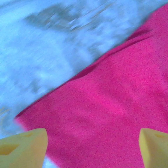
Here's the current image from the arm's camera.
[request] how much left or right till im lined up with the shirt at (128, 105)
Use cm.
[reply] 5.8 to the right
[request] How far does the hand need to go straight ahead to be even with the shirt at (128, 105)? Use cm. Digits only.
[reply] 12.1
